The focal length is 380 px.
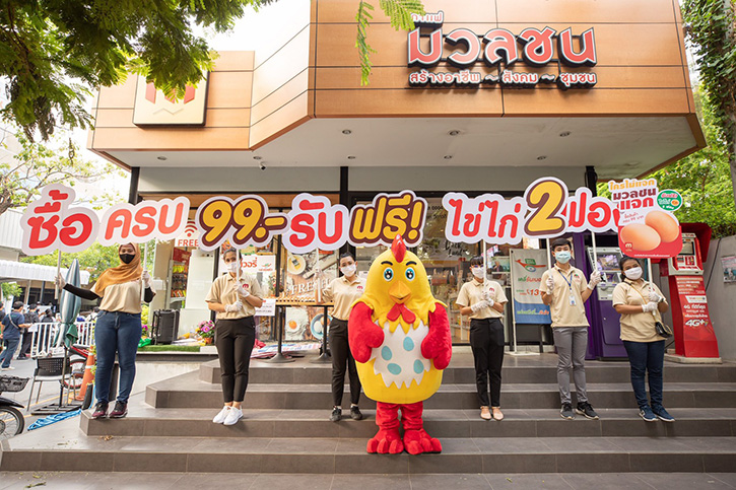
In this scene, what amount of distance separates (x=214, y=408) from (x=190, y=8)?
4183 mm

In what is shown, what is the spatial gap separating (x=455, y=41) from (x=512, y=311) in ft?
15.9

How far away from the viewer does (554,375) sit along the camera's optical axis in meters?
5.12

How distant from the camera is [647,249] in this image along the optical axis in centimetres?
444

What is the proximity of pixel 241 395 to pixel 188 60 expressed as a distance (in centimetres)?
323

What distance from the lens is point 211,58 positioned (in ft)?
9.82

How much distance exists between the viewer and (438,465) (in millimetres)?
3521

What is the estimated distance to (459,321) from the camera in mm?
7453

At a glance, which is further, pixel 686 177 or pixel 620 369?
pixel 686 177

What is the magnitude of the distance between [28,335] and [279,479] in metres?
14.4

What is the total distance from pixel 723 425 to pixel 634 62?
497 centimetres

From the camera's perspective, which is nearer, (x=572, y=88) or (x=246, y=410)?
(x=246, y=410)

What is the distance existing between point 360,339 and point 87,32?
2.85 m

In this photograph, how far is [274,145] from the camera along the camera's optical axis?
667cm

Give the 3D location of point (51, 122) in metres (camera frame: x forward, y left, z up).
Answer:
(2.71, 2.24, 0.87)

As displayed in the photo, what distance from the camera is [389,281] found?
353 centimetres

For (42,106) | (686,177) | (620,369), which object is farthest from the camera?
(686,177)

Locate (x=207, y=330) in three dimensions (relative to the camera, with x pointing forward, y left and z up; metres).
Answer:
(7.75, 3.25, -1.73)

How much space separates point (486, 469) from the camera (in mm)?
3529

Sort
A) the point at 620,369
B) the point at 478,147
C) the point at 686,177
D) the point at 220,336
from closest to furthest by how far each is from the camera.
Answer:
1. the point at 220,336
2. the point at 620,369
3. the point at 478,147
4. the point at 686,177

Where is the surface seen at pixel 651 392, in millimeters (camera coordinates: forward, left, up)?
(4152, -3075, -1598)

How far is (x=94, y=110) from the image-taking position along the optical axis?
23.4ft

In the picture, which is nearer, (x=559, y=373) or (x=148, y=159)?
(x=559, y=373)
